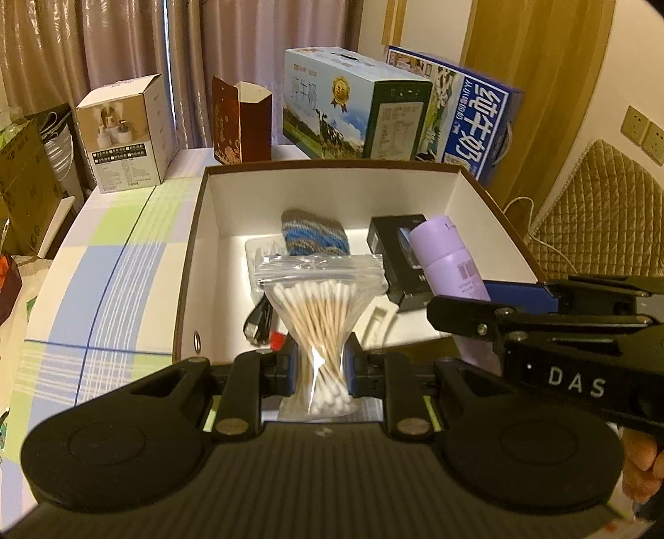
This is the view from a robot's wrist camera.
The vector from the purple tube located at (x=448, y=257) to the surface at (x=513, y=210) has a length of 0.876 m.
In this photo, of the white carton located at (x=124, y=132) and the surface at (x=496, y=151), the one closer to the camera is the white carton located at (x=124, y=132).
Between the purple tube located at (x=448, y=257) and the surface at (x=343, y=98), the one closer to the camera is the purple tube located at (x=448, y=257).
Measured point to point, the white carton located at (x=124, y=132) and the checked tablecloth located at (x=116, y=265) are 0.219 m apart.
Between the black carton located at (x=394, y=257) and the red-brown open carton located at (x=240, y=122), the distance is 0.308 m.
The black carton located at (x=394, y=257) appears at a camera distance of 0.357 m.
